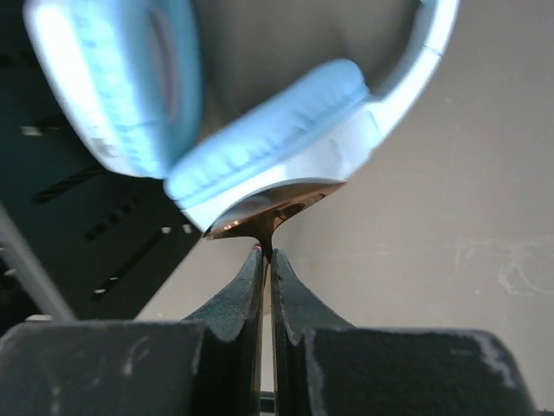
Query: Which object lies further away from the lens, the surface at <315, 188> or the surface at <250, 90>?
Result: The surface at <250, 90>.
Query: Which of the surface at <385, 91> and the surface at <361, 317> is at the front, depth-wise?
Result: The surface at <385, 91>.
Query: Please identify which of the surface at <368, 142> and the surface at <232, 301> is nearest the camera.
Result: The surface at <232, 301>.
